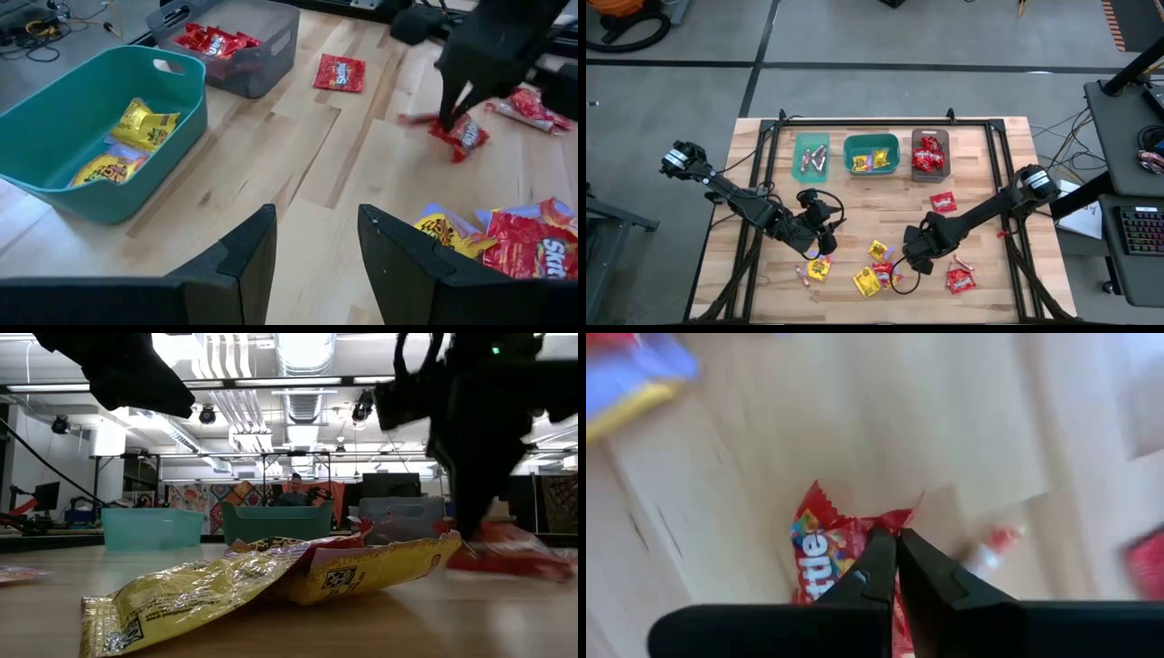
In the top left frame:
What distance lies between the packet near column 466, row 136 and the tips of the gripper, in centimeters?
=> 32.1
